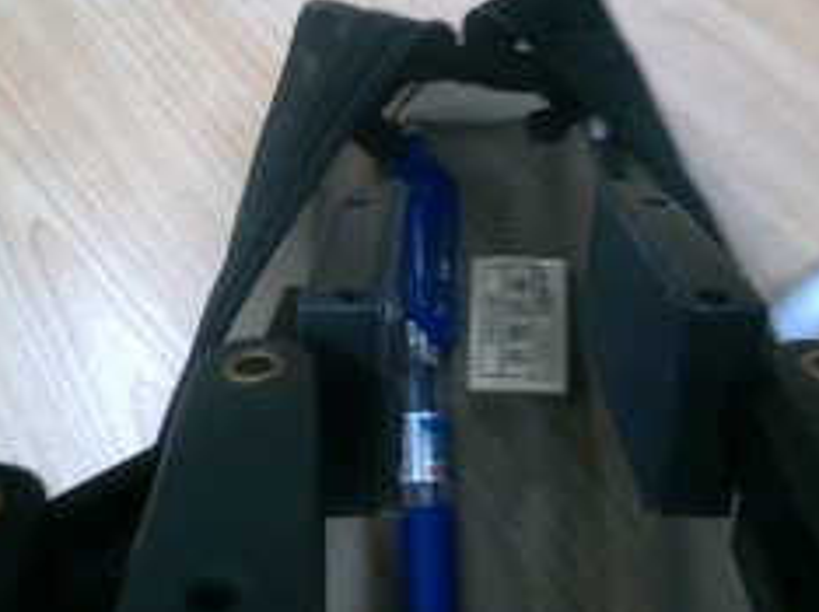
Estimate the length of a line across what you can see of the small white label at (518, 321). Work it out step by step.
True span ~ 3.3 cm
Opposite edges: (518, 257), (518, 393)
Span in pixels = 393 - 257 = 136 px
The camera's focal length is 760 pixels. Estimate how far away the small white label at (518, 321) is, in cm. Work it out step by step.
Depth = focal length * true span / span in pixels = 760 * 3.3 / 136 = 18.4 cm
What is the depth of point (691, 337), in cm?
7.4
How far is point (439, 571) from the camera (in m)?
0.17
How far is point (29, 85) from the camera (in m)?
0.24
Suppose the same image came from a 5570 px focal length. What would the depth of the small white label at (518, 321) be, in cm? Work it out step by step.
Depth = focal length * true span / span in pixels = 5570 * 3.3 / 136 = 135.2 cm
